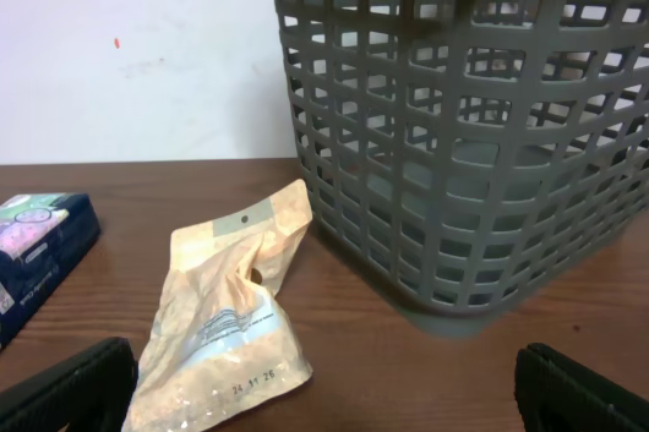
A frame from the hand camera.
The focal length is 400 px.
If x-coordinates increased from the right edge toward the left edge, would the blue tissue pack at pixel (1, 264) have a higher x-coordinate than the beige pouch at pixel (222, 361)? Yes
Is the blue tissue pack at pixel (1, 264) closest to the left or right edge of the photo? Left
